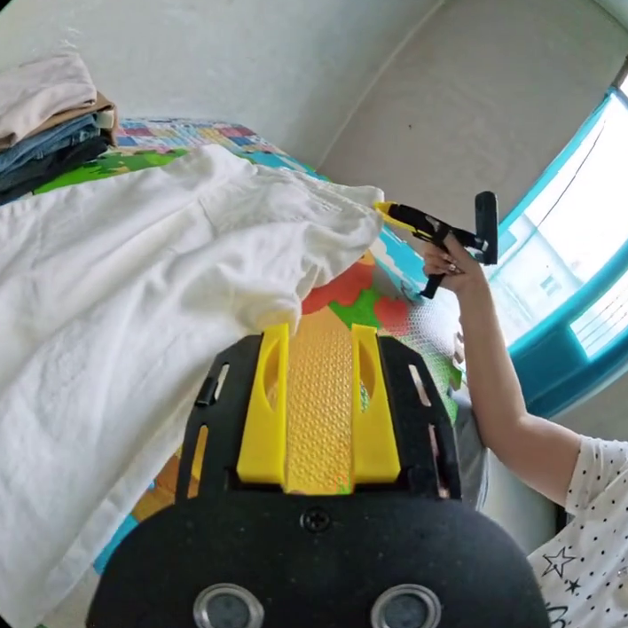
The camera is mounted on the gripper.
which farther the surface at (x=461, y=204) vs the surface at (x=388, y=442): surface at (x=461, y=204)
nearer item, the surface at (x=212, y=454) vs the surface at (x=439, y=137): surface at (x=212, y=454)
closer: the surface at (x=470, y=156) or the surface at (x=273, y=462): surface at (x=273, y=462)
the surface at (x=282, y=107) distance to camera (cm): 79.8
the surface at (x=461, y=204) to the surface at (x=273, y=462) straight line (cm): 149.0
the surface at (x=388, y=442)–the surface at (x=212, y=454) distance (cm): 5.2
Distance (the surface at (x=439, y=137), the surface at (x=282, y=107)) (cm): 86.5
